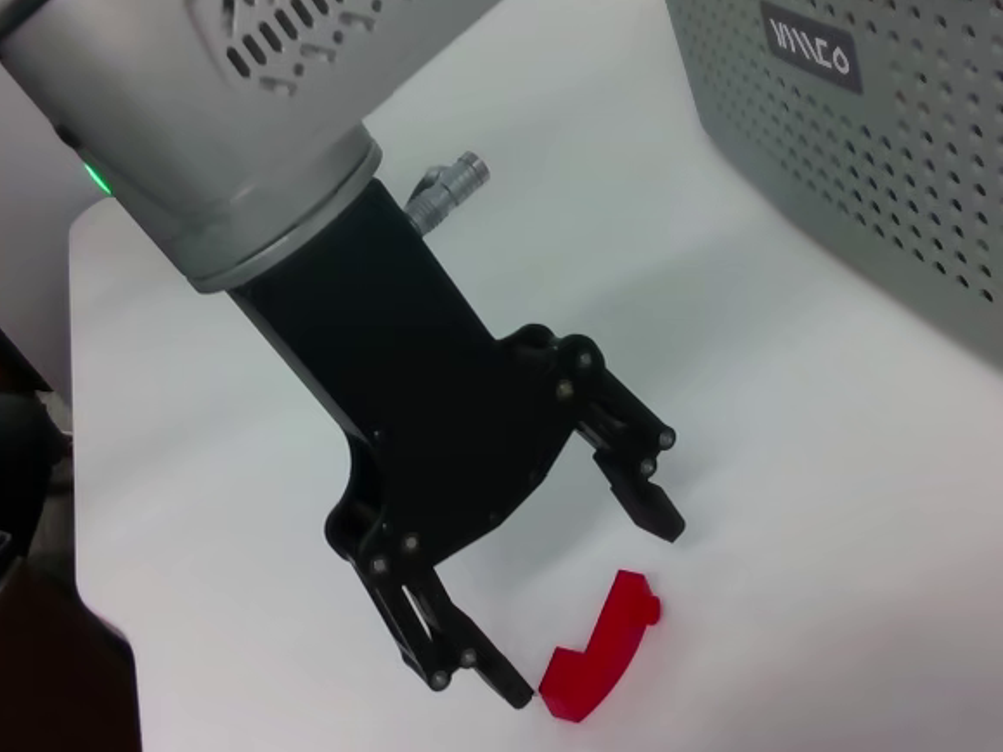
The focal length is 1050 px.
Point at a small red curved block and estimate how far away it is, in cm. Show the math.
Pixel: (581, 678)
Edge pixels: (549, 711), (649, 590)
Apparent span = √((649 − 549)² + (711 − 590)²) = 157 px
True span ≈ 4.9 cm
Distance = focal length × true span / apparent span = 1050 × 4.9 / 157 = 32.8 cm
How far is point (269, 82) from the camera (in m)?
0.204
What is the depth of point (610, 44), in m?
0.630
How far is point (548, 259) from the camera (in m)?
0.496
